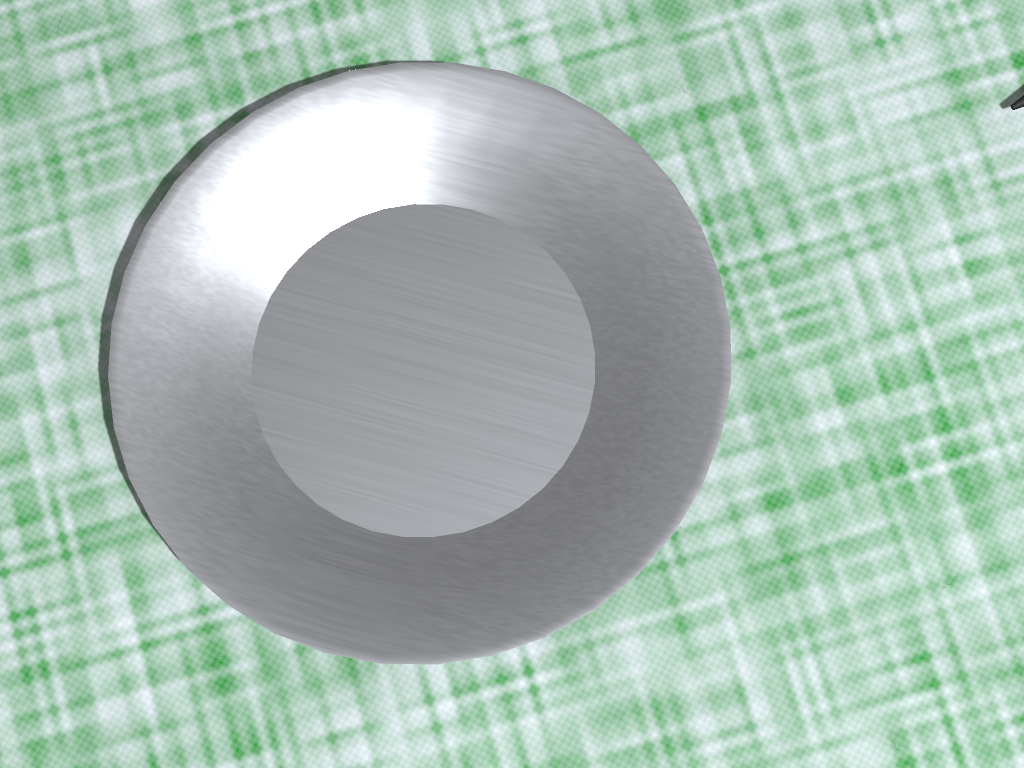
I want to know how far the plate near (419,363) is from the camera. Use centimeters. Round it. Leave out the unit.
64

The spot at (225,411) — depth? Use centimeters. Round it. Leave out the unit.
64

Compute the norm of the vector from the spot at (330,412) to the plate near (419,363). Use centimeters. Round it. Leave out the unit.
3

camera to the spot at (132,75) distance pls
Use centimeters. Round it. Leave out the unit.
67

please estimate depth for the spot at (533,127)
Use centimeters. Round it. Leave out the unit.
65

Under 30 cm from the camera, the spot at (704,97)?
No.

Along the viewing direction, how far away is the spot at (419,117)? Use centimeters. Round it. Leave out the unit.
65

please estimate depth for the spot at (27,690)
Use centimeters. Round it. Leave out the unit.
63

